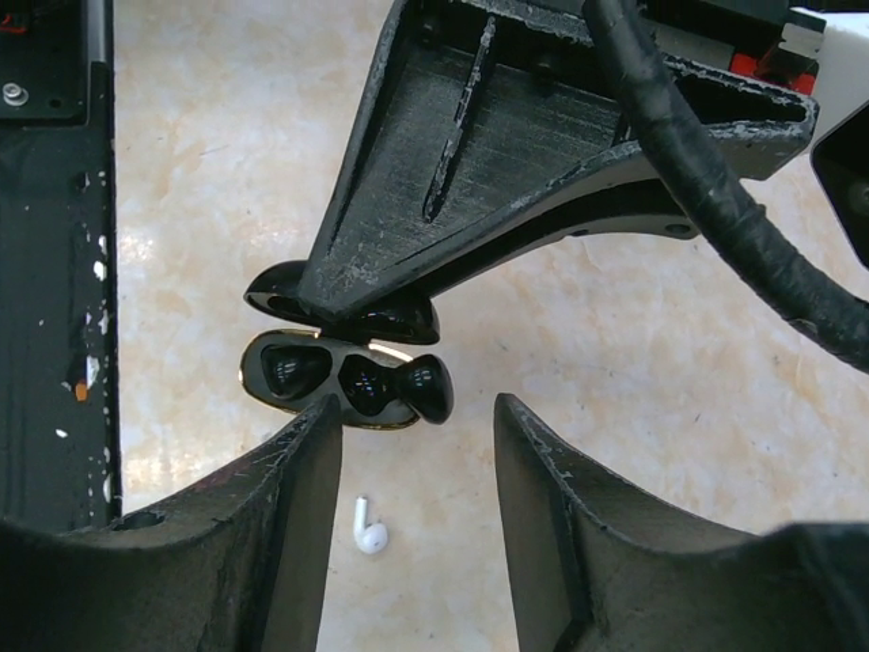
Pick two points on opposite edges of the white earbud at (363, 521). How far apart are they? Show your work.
Actual size: about 2.8 cm
Endpoints: (355, 505), (378, 550)
Size in pixels = sqrt((378 - 355)^2 + (550 - 505)^2) = 51 px
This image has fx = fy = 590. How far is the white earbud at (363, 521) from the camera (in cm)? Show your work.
Distance from the camera = focal length * actual size / size in pixels = 590 * 2.8 / 51 = 32.4 cm
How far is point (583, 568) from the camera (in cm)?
6.7
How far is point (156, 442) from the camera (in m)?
0.324
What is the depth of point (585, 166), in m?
0.134
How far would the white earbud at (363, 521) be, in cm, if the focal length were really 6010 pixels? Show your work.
Distance from the camera = focal length * actual size / size in pixels = 6010 * 2.8 / 51 = 330.0 cm
